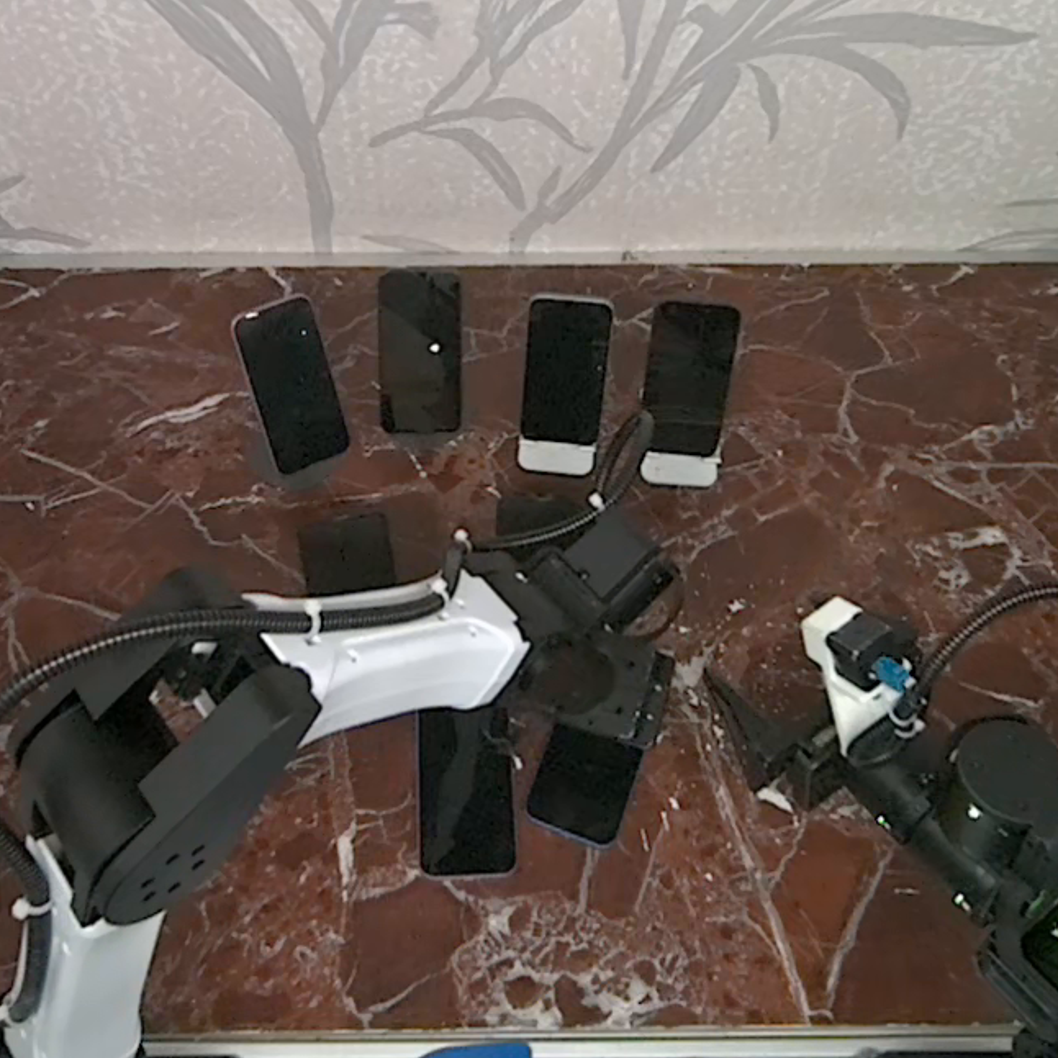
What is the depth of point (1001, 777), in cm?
63.0
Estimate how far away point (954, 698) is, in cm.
95.0
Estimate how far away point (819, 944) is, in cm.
82.9
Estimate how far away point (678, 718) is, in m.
0.93
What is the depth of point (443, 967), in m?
0.82
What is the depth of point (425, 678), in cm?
60.3
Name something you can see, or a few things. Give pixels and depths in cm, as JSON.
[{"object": "black folding stand", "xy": [564, 516], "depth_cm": 75.9}, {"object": "purple-edged phone", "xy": [469, 819], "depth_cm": 87.2}, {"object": "pink-edged phone", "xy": [298, 406], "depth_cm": 102.1}]
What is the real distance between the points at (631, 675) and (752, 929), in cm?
19.5
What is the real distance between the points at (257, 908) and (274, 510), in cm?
33.4
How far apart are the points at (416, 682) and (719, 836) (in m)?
0.39
